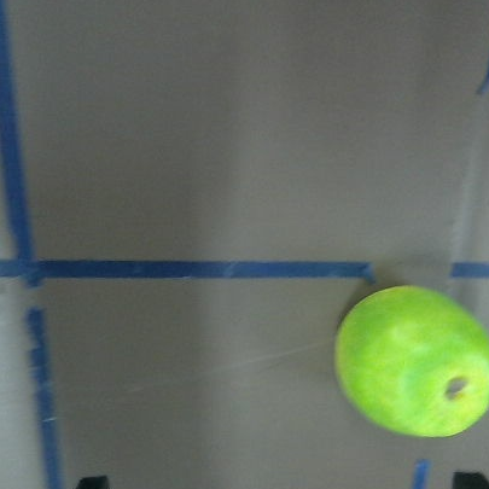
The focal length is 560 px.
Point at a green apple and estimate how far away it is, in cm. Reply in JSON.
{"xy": [417, 362], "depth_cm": 27.3}
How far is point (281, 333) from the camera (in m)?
0.324
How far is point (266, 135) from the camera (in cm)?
28.2
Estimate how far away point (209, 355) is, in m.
0.321
